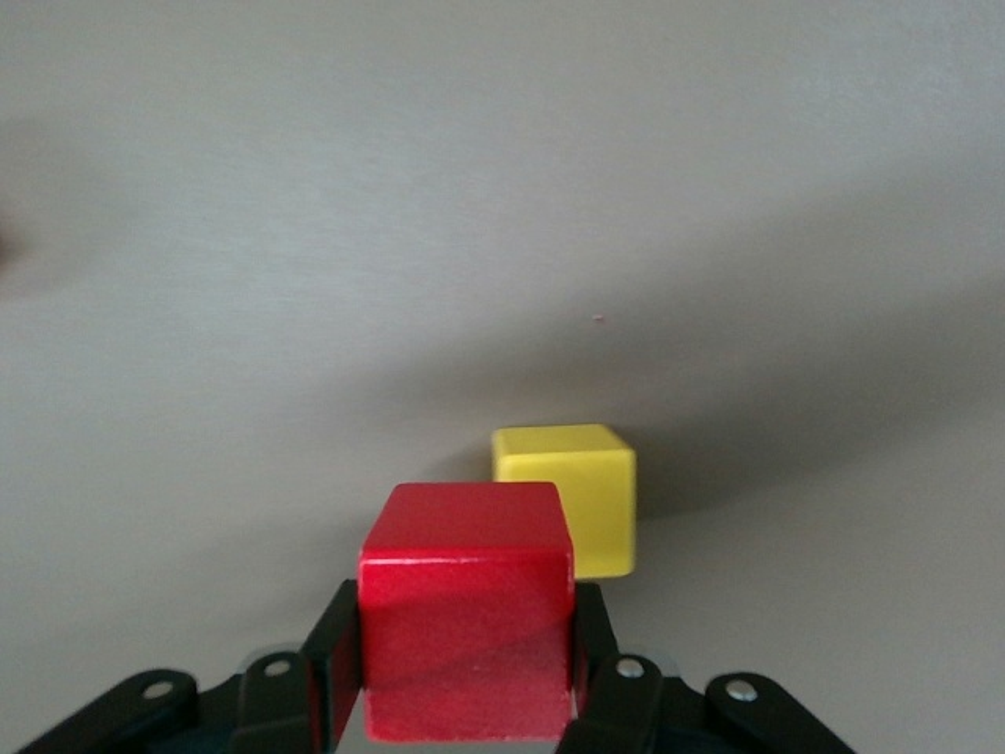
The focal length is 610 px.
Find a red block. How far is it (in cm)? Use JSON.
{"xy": [465, 564], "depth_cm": 13.9}
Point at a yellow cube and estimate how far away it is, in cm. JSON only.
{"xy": [588, 462], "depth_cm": 21.9}
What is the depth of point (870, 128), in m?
0.250
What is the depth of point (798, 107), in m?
0.247
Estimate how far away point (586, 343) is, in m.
0.258
